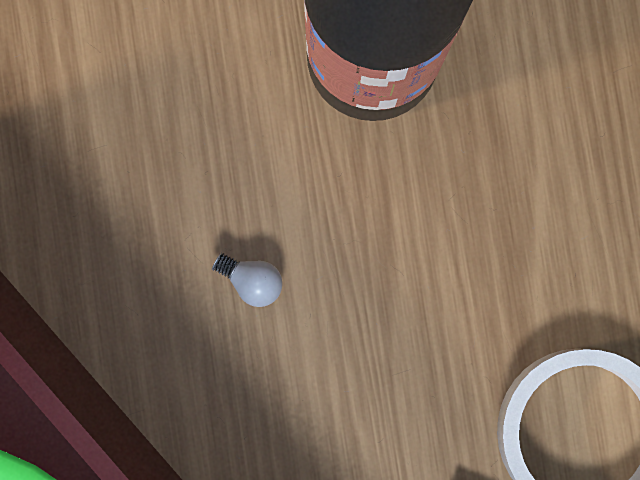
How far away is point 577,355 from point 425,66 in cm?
19.9

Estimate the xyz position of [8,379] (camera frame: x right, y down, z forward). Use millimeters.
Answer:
(-175, 78, 735)

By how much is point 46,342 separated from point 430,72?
0.814 feet

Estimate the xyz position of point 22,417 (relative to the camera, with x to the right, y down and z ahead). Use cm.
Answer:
(-16.6, 9.9, 73.4)

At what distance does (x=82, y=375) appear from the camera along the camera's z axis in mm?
715

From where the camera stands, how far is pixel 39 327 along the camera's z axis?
0.713m

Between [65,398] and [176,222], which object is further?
[176,222]

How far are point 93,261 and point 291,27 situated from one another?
6.87 inches

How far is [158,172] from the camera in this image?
0.745 m

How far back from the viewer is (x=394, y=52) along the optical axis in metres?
0.560

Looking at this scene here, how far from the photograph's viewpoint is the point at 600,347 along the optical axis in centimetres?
73.9

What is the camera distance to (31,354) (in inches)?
25.27

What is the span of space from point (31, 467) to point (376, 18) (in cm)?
27.5

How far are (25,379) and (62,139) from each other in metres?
0.177

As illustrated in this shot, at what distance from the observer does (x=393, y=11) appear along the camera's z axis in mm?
534

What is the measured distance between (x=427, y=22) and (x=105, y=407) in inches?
11.28

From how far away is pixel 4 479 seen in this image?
0.633 metres

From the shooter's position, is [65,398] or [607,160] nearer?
[65,398]

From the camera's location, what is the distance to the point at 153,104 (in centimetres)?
74.8

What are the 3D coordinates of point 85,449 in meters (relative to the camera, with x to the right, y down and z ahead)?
(-0.110, 0.098, 0.617)

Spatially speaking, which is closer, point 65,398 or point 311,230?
point 65,398
